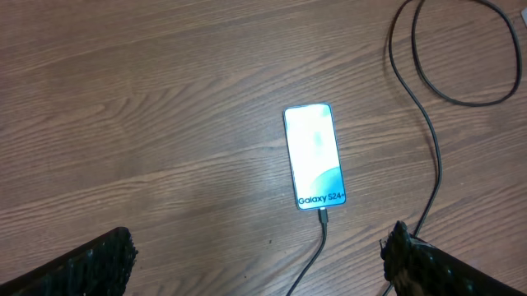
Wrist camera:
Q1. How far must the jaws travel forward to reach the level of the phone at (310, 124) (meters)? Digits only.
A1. 0.317

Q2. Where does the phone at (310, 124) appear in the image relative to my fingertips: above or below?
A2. above

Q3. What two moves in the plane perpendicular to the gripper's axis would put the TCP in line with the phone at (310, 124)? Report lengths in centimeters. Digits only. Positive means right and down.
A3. (+7.0, +7.7)

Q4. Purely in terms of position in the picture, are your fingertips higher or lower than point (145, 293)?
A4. higher

